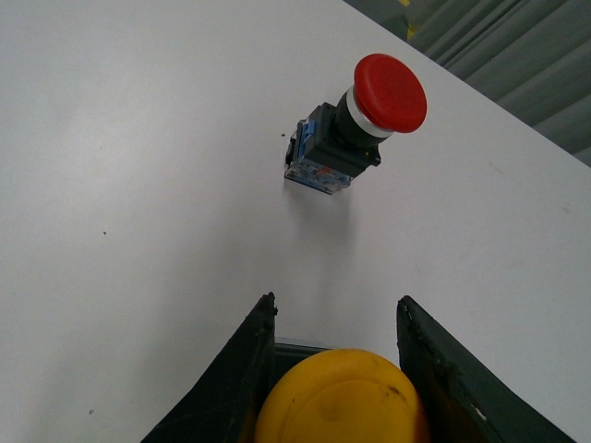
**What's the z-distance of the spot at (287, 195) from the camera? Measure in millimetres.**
201 mm

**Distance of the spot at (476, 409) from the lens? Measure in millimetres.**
62 mm

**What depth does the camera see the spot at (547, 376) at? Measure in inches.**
10.1 in

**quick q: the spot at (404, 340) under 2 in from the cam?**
no

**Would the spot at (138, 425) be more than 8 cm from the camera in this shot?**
yes

